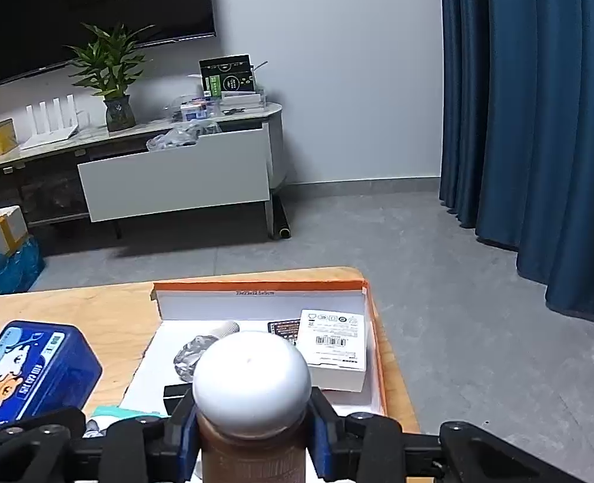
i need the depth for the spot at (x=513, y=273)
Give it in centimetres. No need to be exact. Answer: 121 cm
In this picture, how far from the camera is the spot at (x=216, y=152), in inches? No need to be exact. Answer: 49 in
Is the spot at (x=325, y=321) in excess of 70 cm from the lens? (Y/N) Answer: N
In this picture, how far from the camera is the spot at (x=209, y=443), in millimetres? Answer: 105 mm
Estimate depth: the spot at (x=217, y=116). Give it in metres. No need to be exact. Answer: 1.36 m
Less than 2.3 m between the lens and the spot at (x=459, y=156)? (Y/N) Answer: Y
